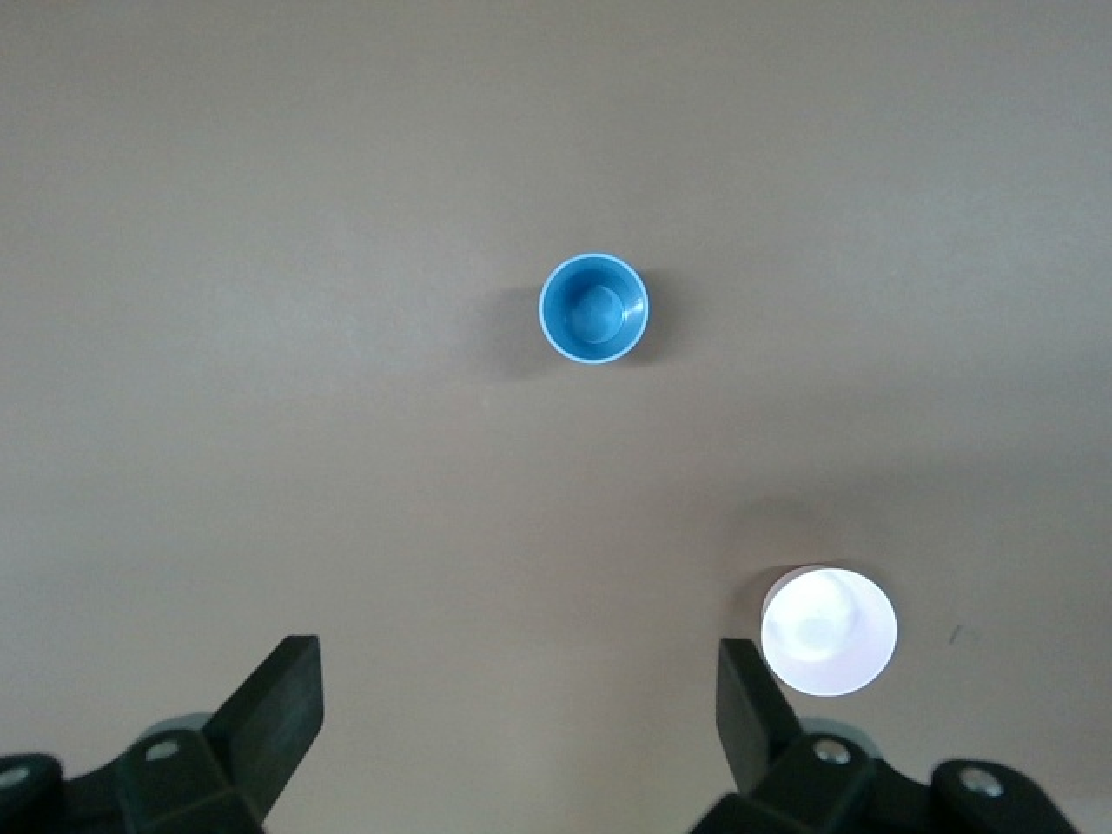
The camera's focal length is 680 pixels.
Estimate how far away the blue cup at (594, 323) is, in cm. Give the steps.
Real size ≈ 8.7 cm
Edges: (594, 254), (594, 364)
Size in the image = 364 − 254 = 110 px
Distance = focal length × real size / size in the image = 680 × 8.7 / 110 = 53.8 cm
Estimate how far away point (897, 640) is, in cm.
63.4
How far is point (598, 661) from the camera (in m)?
0.650
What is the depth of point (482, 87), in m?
0.591
